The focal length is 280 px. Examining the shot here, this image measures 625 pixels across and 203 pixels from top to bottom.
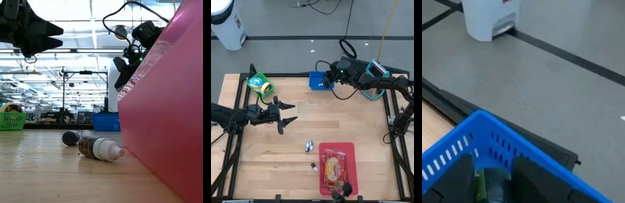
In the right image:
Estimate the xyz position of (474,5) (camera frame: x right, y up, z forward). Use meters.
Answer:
(-0.283, 0.549, 1.573)

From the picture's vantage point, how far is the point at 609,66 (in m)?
1.656

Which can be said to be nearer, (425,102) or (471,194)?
(471,194)

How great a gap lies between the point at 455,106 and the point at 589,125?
1.139m

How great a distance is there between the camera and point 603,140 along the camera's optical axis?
4.323 feet

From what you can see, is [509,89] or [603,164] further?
[509,89]

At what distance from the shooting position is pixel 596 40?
180.8cm

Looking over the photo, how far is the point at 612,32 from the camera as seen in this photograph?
6.137ft

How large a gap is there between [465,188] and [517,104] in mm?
1361

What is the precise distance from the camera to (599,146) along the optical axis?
4.251ft

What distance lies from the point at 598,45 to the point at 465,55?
2.620 feet

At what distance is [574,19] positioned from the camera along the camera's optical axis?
6.456 ft

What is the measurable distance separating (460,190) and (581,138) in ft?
4.223

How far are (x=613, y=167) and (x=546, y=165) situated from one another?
109.3 centimetres

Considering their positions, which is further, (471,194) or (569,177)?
(569,177)

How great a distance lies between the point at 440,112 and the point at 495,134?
10.3cm

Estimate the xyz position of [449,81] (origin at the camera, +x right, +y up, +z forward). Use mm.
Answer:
(-424, 115, 1524)

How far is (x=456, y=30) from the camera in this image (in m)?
1.854

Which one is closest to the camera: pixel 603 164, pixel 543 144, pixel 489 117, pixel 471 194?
pixel 471 194

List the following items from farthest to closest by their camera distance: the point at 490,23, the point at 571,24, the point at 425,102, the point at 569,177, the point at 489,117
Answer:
the point at 571,24, the point at 490,23, the point at 425,102, the point at 489,117, the point at 569,177

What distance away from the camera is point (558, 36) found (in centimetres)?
182.7

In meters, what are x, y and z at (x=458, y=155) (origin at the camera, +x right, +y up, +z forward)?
(-0.060, -0.049, 0.244)

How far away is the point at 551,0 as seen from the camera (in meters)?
2.125
